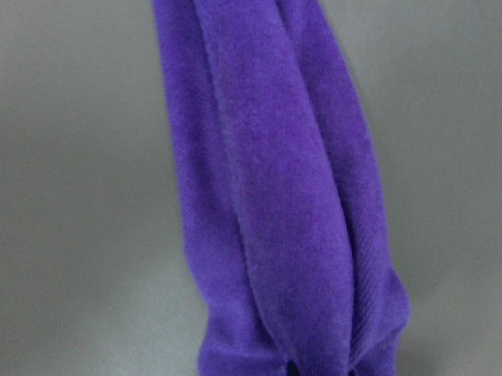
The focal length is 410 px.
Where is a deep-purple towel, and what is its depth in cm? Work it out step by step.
Position in the image: (261, 286)
Edge pixels: (178, 174), (373, 149)
Apparent size = sqrt((373 - 178)^2 + (174 - 149)^2) = 197 px
True size: about 7.3 cm
Depth = focal length * true size / apparent size = 410 * 7.3 / 197 = 15.2 cm
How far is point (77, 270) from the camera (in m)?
0.169
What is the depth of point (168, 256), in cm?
16.8
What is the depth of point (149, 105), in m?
0.159
